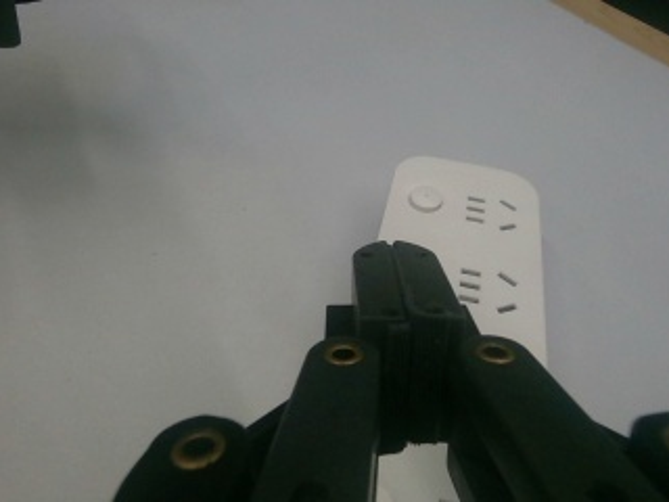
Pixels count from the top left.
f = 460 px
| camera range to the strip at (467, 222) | 19.7 cm |
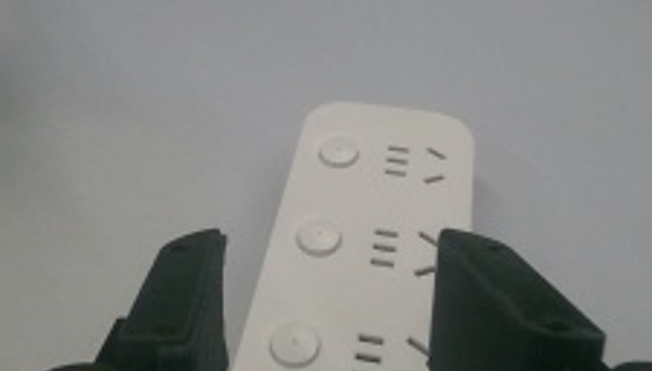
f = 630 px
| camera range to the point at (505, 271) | 8.9 cm |
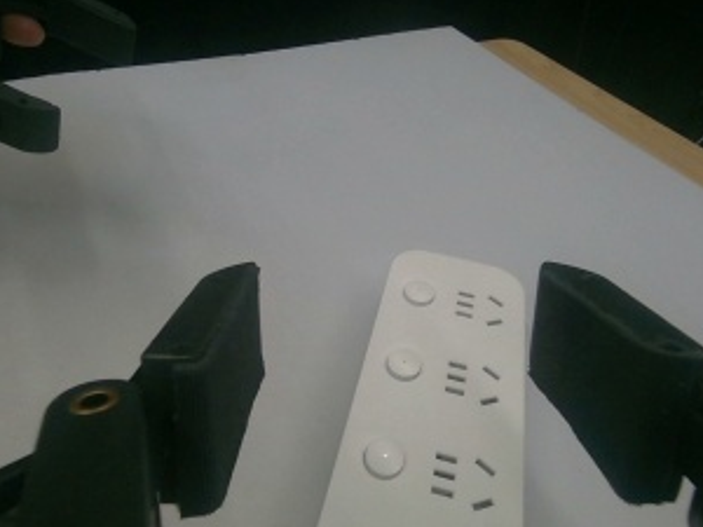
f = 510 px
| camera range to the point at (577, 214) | 36.2 cm |
